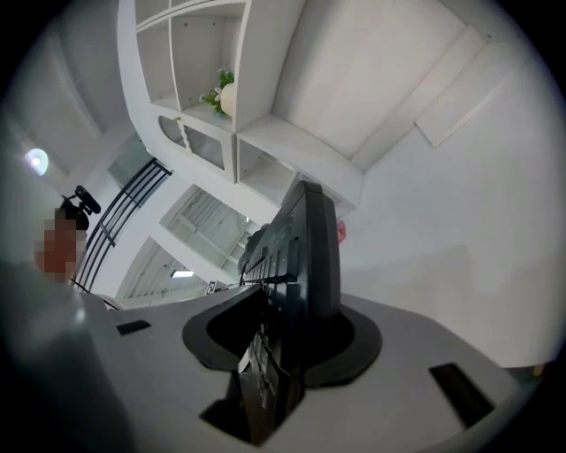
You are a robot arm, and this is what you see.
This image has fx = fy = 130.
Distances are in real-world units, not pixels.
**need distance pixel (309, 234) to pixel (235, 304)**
6.3 centimetres

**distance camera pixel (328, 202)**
8.1 centimetres

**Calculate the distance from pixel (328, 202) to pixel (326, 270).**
4.1 centimetres

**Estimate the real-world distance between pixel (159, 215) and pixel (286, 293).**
222.0 centimetres

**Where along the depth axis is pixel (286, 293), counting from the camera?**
7.4 centimetres

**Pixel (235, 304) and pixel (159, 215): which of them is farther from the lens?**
pixel (159, 215)

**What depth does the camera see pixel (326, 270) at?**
6.4 centimetres

